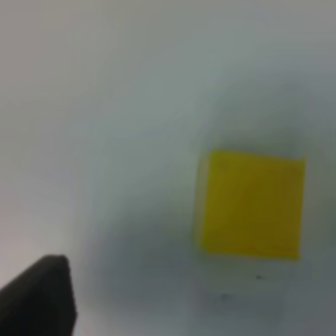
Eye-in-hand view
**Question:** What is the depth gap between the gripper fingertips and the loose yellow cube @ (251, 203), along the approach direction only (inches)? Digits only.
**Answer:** 1.9

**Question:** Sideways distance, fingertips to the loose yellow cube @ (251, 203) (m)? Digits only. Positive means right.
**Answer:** +0.012

